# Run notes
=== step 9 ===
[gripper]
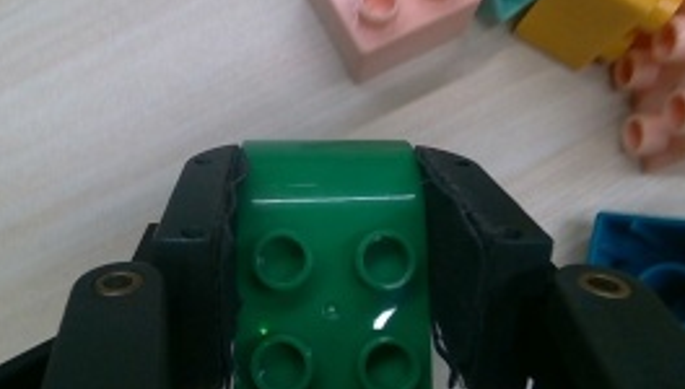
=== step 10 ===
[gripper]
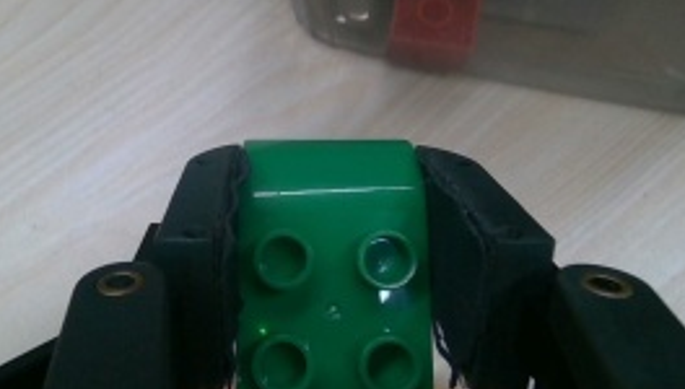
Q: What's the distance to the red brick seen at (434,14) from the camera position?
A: 7.6 inches
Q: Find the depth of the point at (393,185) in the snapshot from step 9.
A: 3.8 inches
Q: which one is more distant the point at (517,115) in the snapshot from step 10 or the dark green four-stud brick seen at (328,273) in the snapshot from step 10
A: the point at (517,115) in the snapshot from step 10
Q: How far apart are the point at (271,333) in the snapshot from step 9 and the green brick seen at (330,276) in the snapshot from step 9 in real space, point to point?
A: 0.5 inches
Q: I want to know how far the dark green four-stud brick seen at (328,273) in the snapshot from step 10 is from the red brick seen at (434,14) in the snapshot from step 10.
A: 5.0 inches
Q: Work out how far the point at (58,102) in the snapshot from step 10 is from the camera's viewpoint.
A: 9.2 inches
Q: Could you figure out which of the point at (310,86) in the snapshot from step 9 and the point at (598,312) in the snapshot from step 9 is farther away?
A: the point at (310,86) in the snapshot from step 9
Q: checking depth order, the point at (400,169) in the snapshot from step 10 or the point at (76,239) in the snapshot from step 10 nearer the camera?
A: the point at (400,169) in the snapshot from step 10
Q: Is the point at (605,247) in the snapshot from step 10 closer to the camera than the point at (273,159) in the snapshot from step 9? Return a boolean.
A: false
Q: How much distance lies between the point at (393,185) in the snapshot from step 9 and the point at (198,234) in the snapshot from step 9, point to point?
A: 1.4 inches
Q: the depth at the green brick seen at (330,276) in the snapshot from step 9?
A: 3.7 inches
